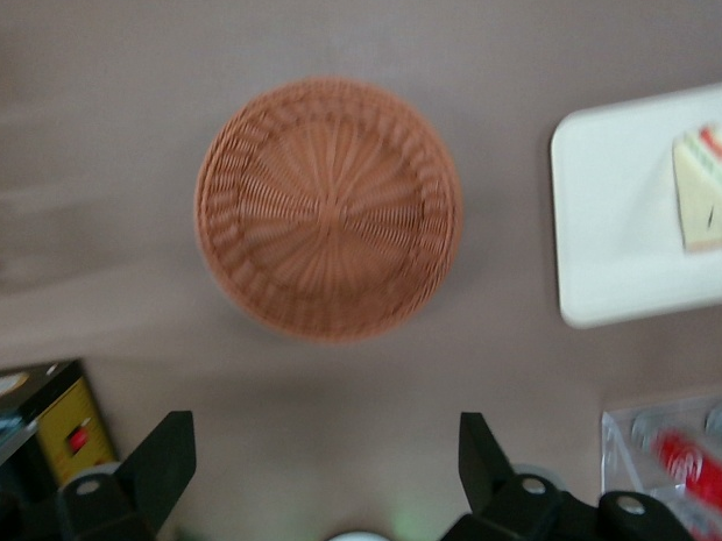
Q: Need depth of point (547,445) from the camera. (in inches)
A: ~26 inches
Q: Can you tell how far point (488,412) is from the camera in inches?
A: ~25 inches
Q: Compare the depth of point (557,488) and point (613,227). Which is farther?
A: point (613,227)
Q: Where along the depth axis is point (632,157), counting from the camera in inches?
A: ~21 inches
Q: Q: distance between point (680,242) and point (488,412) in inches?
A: ~13 inches
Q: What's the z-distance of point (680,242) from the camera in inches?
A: ~22 inches
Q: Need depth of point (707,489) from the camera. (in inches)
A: ~20 inches
